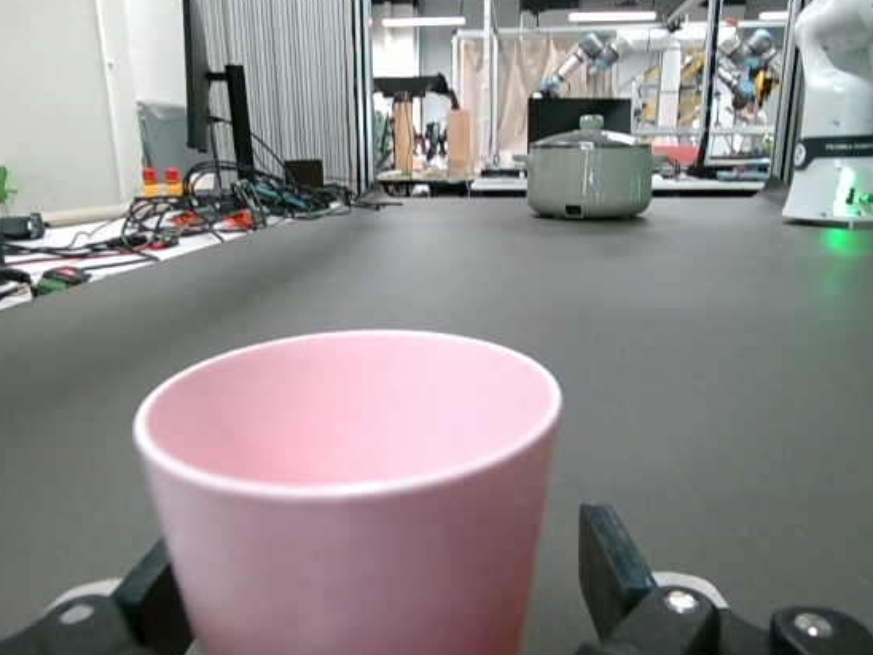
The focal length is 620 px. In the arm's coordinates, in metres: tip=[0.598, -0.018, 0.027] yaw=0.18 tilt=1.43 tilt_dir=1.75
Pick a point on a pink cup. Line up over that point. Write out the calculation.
Pink cup: at (351, 502)
Where the gripper would land: (408, 617)
Offset right in the image ≈ 0.001 m
Offset up in the image ≈ -0.075 m, ignoring height (the point only appears above the landing spot because of the viewpoint)
Image right, in the arm's axes = (cos(yaw), sin(yaw)) = (cos(0.18), sin(0.18)) = (0.984, 0.179)
Image up, in the arm's axes = (-sin(yaw), cos(yaw)) = (-0.179, 0.984)
Move = offset right × image right + offset up × image up = 0.001 × (0.984, 0.179) + (-0.075) × (-0.179, 0.984) = (0.014, -0.074) m
New position = tip + move = (0.598, -0.018) + (0.014, -0.074) = (0.612, -0.092) m
Length of the move = √(0.014² + (-0.074)²) = 0.075 m
Lined up before moving (within 0.02 m)? 0.075 ≥ 0.02, so no
